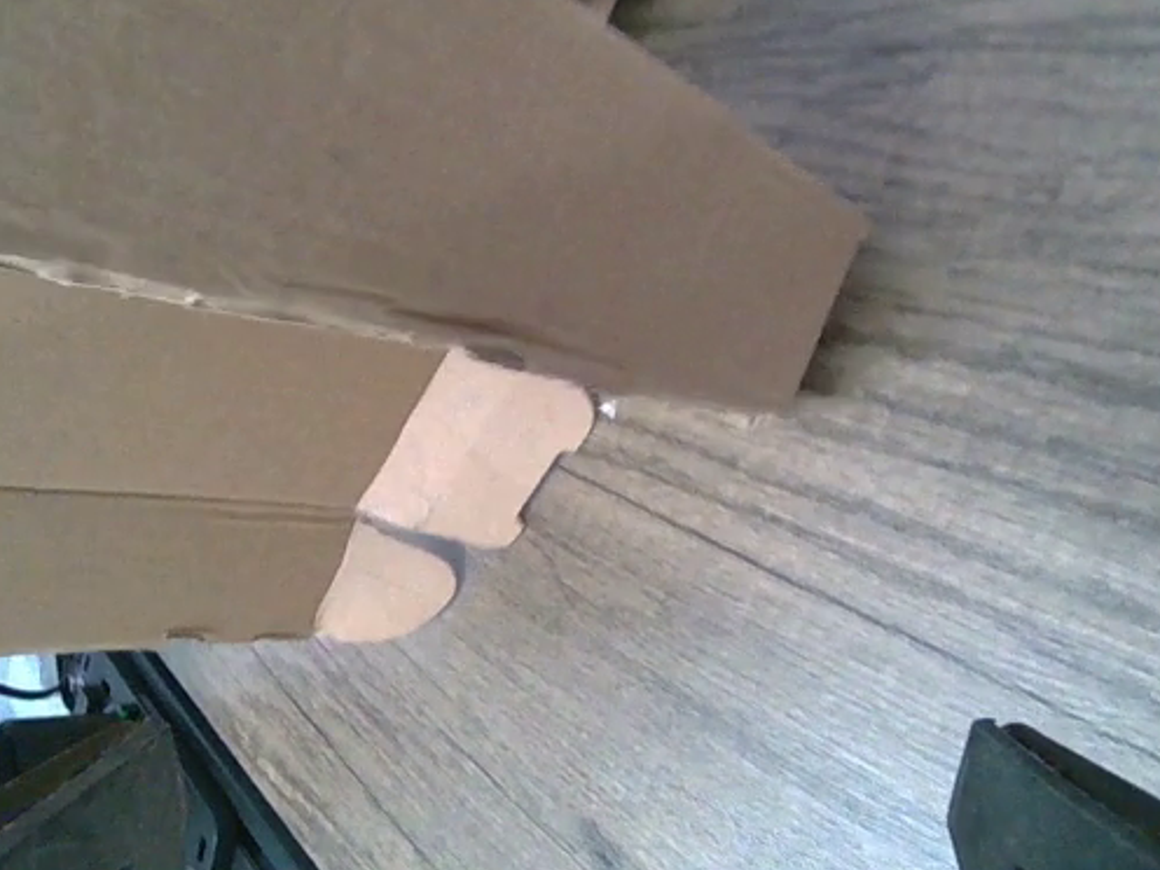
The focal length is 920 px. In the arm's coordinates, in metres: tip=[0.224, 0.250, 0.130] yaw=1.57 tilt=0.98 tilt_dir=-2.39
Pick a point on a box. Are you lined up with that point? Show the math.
Box: pixel (281, 167)
Spot straight below the gripper: (1007, 719)
Error right in the picture: about -0.015 m
Error up in the picture: about 0.064 m
Picture right, in the arm's axes = (cos(yaw), sin(yaw)) = (cos(1.57), sin(1.57)) = (0.001, 1.000)
Picture up, in the arm's axes = (-sin(yaw), cos(yaw)) = (-1.000, 0.001)
Move = error right * picture right + error up * picture up = -0.015 * (0.001, 1.000) + 0.064 * (-1.000, 0.001) = (-0.064, -0.015) m
New position = tip + move = (0.224, 0.250) + (-0.064, -0.015) = (0.160, 0.235) m
Length of the move = sqrt((-0.064)^2 + (-0.015)^2) = 0.066 m
Lined up (within 0.02 m)? 0.066 >= 0.02, so no
